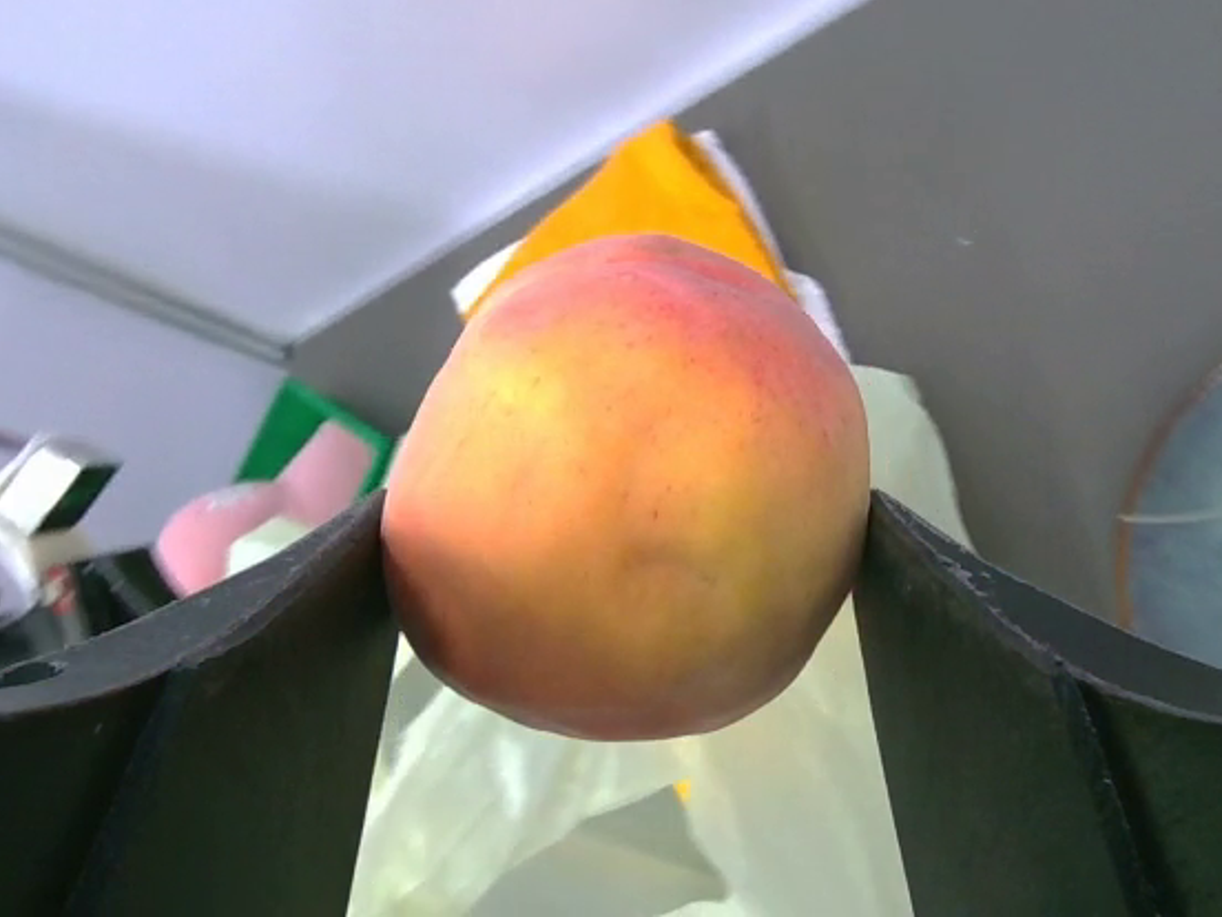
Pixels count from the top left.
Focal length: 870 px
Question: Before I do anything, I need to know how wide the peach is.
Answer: About 6.6 centimeters

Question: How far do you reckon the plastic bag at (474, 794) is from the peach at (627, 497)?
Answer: About 14.6 centimeters

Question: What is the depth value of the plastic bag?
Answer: About 21.6 centimeters

